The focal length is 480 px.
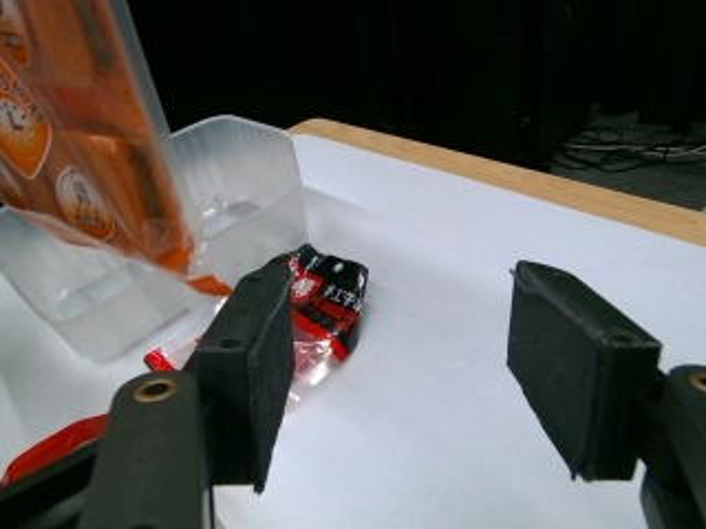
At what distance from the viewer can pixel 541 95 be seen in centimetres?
155.1

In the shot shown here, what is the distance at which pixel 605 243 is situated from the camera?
1.186ft

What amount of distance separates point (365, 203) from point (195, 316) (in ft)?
0.638

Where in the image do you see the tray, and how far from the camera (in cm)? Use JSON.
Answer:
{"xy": [159, 245], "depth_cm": 23.1}

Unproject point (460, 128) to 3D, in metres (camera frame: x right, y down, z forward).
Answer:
(0.387, -0.490, 1.724)

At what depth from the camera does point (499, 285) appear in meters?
0.348

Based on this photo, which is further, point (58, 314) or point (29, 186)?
point (58, 314)

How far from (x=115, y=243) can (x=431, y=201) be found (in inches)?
11.61

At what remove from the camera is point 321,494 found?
0.816 feet

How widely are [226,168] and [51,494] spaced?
46.6 centimetres

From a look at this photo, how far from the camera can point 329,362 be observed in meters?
0.320

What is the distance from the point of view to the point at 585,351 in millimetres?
72

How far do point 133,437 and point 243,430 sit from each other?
0.017 metres

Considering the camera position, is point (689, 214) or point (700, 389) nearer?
point (700, 389)

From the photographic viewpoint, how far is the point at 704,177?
156.1 cm

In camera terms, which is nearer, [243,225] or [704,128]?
[243,225]

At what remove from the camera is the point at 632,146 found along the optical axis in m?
1.758

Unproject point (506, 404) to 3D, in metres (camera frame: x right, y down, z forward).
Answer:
(0.087, 0.079, 0.270)
